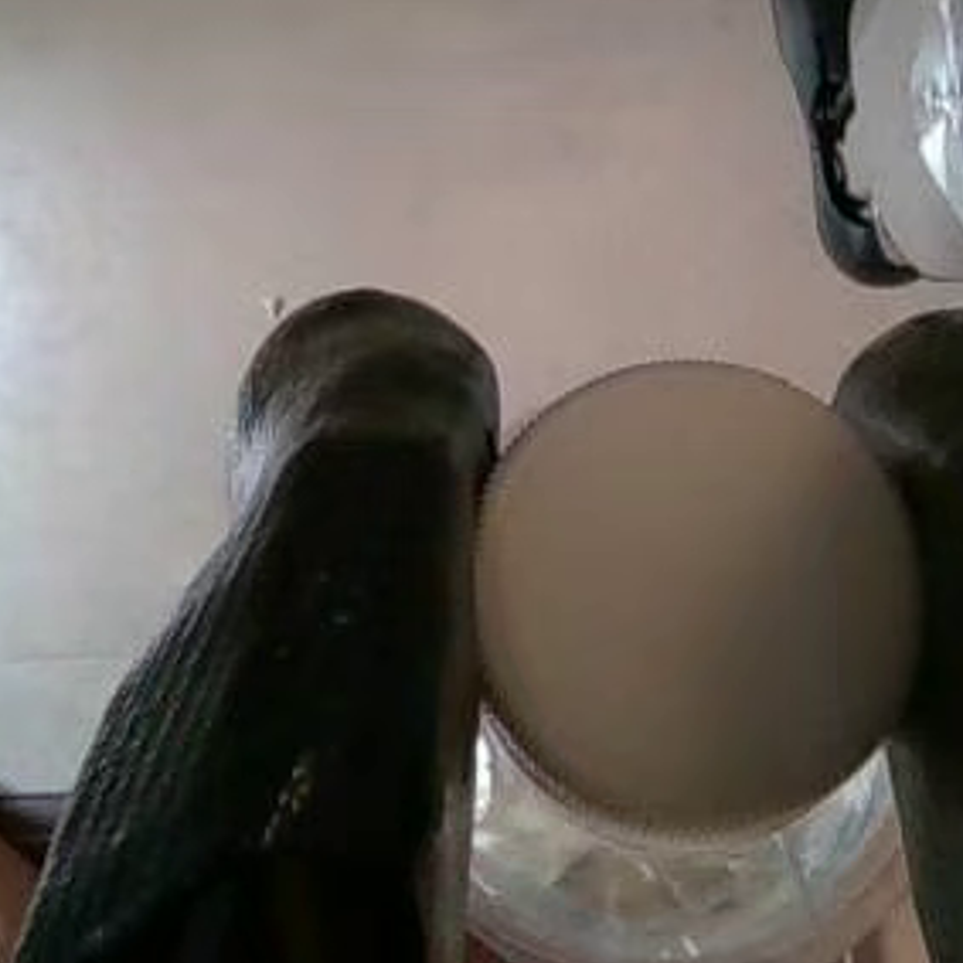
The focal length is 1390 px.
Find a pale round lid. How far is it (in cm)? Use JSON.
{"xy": [695, 607], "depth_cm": 7.9}
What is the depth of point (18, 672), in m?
0.776
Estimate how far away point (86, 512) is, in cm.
73.7
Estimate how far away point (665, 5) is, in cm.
61.7
